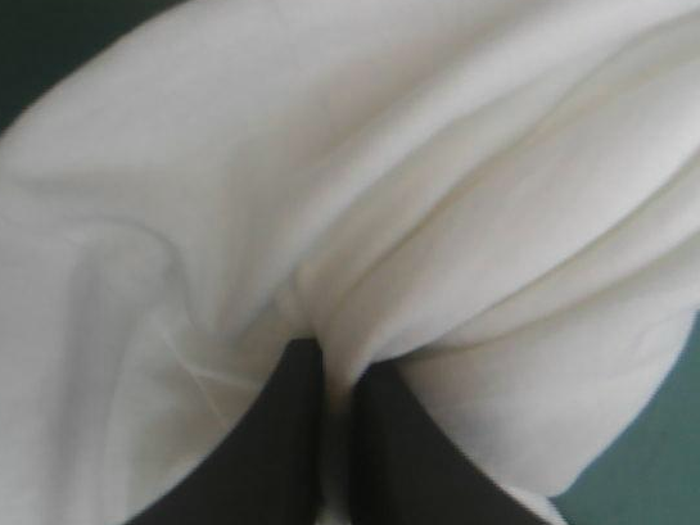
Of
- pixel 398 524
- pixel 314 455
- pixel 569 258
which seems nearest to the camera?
pixel 398 524

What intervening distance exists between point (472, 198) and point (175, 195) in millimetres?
56

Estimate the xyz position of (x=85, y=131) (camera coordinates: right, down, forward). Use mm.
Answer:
(-51, -25, 119)

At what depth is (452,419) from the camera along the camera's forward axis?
117 mm

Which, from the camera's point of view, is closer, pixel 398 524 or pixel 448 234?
pixel 398 524

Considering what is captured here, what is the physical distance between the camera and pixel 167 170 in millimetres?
121

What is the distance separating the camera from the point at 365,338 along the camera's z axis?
11.4cm

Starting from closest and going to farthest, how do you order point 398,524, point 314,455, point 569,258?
point 398,524 < point 314,455 < point 569,258

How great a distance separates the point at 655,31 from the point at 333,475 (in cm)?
9.8

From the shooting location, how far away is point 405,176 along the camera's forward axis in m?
0.115

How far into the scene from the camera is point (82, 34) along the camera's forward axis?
0.453 ft

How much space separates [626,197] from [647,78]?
0.071ft

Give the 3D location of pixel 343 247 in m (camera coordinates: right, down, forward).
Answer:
(-0.001, -0.003, 0.118)

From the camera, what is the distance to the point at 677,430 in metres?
0.146

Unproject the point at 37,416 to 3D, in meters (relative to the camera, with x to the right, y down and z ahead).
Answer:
(-0.064, 0.032, 0.132)

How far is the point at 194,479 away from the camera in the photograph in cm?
7.5

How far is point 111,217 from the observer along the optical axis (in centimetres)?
12.3

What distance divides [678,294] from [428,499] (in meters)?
0.069

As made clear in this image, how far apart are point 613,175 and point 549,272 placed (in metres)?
0.020

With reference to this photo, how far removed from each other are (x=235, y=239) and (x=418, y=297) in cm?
3.7

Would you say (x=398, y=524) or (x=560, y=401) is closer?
(x=398, y=524)

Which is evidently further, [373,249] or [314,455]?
[373,249]

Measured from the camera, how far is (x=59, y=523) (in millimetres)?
135
